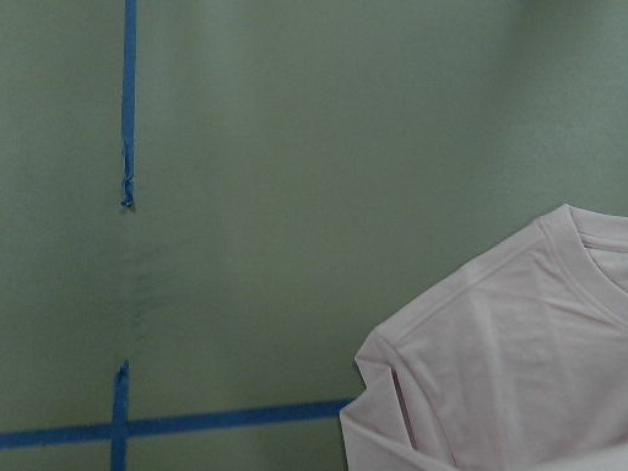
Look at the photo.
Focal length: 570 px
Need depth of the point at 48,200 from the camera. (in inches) 16.5 in
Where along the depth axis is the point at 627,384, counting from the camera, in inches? 13.2 in
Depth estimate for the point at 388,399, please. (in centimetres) 34.5 cm
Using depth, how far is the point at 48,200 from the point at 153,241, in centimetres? 8.8 cm
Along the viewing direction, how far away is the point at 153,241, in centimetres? 40.1 cm
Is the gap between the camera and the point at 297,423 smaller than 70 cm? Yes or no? yes
